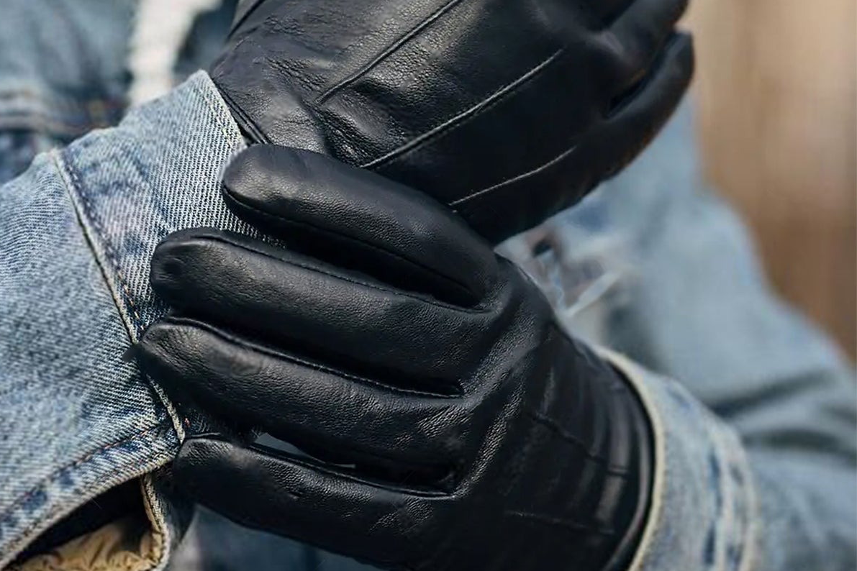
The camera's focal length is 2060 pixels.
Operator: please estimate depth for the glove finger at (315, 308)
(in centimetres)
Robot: 51.1 centimetres
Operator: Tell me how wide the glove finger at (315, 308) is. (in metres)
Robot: 0.022 metres
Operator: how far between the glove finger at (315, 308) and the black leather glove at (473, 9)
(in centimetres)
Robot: 9.4 centimetres
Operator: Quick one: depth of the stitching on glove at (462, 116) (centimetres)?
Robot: 54.5 centimetres
